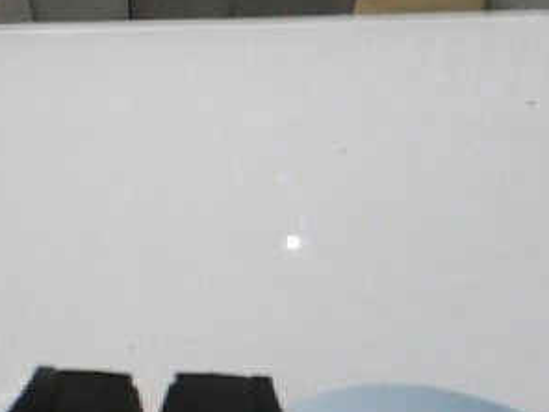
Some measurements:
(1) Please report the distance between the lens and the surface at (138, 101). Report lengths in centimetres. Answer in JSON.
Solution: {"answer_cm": 72.7}
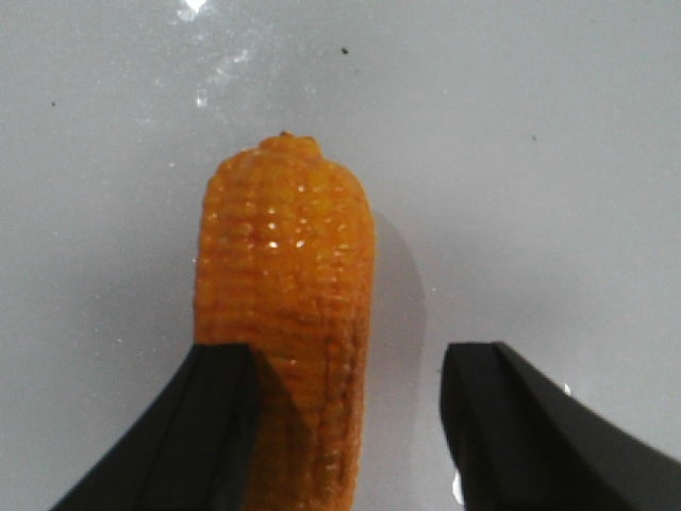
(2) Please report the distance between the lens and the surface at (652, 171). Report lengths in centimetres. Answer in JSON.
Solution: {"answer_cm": 15.8}
